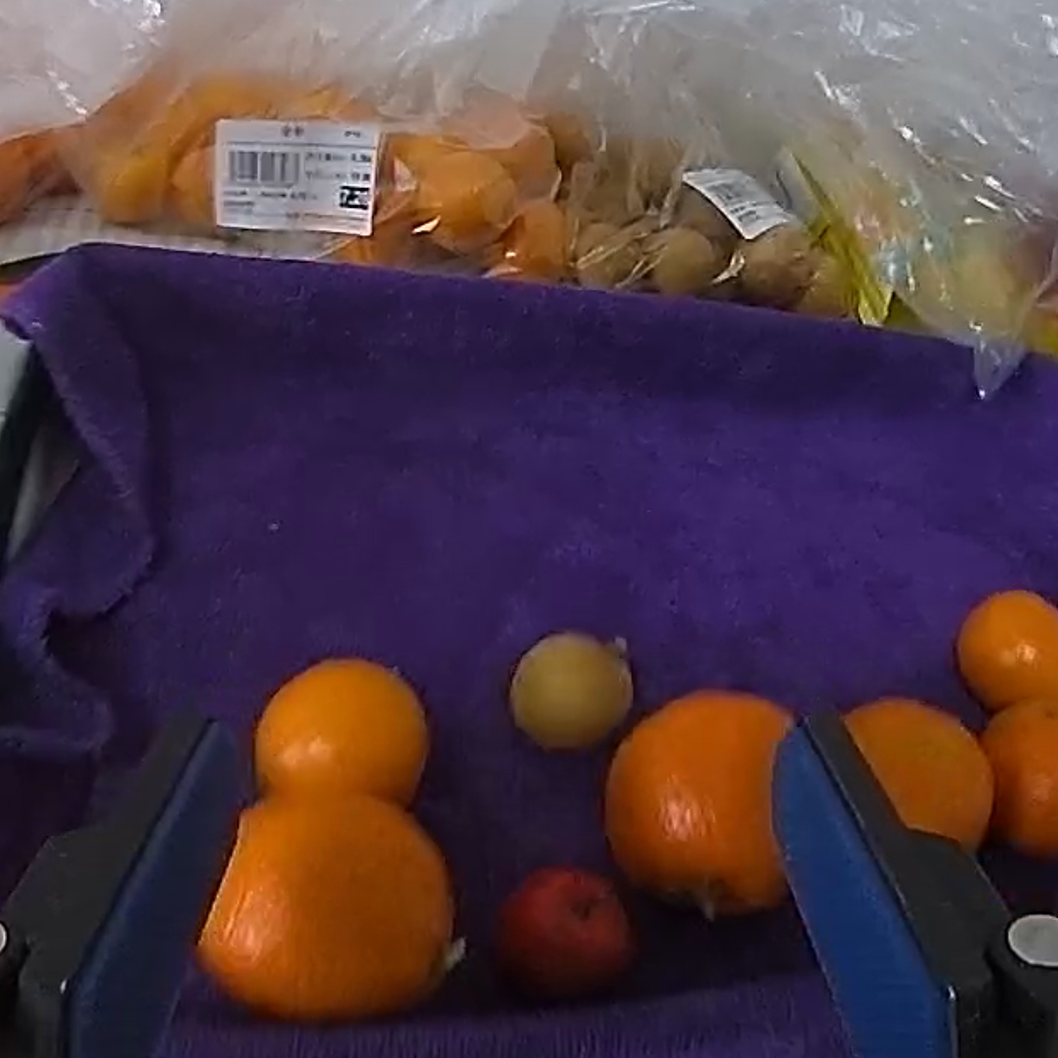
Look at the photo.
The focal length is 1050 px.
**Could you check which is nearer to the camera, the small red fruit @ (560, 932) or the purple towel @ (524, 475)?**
small red fruit

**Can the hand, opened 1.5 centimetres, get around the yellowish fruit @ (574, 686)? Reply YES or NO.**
NO

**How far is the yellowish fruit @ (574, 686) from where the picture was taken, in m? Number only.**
0.211

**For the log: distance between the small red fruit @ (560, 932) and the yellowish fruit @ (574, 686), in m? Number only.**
0.055

